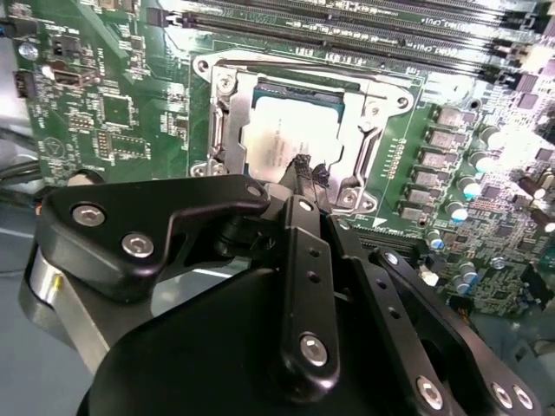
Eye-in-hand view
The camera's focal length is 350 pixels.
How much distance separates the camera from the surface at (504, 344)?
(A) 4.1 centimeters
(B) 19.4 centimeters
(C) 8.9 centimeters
B
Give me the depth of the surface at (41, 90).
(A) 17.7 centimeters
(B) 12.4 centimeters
A
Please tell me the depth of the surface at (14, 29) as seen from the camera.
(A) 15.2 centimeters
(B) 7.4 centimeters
A
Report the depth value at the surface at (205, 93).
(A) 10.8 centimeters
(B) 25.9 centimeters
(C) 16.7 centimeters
C
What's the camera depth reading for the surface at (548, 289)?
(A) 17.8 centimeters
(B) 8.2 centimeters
A
